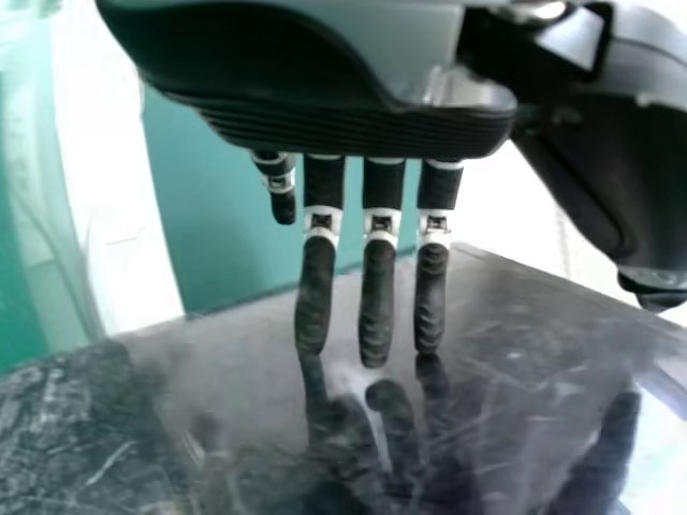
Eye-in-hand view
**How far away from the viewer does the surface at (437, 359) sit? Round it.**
It's 19 cm away.

